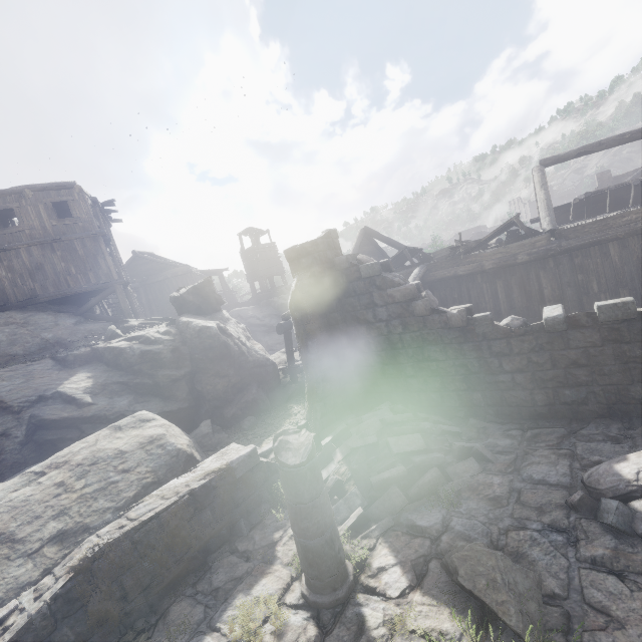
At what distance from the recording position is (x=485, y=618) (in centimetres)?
369

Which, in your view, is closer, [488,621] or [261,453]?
[488,621]

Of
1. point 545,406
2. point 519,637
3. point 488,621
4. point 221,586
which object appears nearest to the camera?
point 519,637

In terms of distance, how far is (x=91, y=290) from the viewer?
17.8 m

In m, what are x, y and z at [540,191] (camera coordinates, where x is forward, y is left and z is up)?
(13.37, -9.13, 5.41)

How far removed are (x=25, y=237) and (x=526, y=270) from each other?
23653mm

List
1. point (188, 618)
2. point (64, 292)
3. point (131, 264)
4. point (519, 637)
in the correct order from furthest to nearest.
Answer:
1. point (131, 264)
2. point (64, 292)
3. point (188, 618)
4. point (519, 637)

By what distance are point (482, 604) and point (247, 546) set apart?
12.5ft

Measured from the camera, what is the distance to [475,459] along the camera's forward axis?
6.39m

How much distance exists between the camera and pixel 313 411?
8727 millimetres

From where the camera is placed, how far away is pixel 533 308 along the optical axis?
39.3 feet

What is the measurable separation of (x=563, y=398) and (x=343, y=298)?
18.5ft

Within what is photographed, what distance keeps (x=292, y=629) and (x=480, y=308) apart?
12.0m

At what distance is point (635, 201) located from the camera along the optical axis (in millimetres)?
15602

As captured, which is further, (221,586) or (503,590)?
(221,586)

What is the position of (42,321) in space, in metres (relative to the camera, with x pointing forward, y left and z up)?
(16.02, 13.89, -0.03)

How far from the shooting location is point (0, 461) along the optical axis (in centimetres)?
915

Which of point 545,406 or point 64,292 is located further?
point 64,292

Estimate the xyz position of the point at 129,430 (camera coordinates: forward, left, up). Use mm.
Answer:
(8727, 5195, -2986)

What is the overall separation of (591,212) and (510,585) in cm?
1965

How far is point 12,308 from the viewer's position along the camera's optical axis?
1630 centimetres

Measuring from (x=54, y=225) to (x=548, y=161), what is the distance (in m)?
24.8

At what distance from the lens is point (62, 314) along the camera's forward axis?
1705 cm
